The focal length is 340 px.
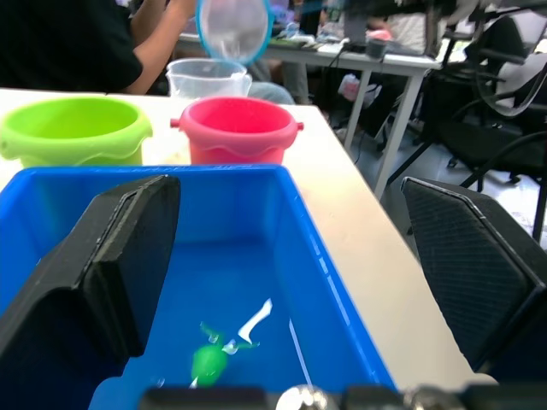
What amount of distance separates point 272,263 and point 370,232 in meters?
0.138

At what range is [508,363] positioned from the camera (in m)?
0.062

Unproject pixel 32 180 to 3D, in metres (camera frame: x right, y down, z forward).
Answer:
(-0.171, -0.016, 0.237)

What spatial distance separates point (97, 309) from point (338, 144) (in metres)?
0.513

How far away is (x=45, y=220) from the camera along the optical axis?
25.4 centimetres

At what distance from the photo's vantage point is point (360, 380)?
0.483 feet

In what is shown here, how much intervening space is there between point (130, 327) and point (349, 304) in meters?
0.128

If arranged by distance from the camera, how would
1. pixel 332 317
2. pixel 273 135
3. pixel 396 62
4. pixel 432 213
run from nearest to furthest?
1. pixel 432 213
2. pixel 332 317
3. pixel 273 135
4. pixel 396 62

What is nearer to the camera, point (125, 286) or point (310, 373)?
point (125, 286)

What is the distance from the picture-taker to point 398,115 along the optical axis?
1.383 meters

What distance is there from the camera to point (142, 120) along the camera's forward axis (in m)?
0.304

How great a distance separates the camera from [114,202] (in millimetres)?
69

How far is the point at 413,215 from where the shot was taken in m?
0.094

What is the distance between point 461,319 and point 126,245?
7.1 cm

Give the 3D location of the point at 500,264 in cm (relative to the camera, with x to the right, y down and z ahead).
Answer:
(4.3, 1.1, 6.2)

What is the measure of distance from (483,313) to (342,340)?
0.352 feet

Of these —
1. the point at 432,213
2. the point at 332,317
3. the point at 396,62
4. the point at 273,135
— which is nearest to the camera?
the point at 432,213

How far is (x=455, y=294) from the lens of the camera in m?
0.074

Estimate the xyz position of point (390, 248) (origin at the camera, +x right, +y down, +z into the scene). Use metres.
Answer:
(0.121, 0.046, 0.341)

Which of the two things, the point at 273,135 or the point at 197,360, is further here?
the point at 273,135

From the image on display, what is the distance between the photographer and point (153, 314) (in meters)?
0.074

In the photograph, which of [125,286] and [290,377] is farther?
[290,377]

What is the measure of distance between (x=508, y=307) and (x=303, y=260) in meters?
0.155
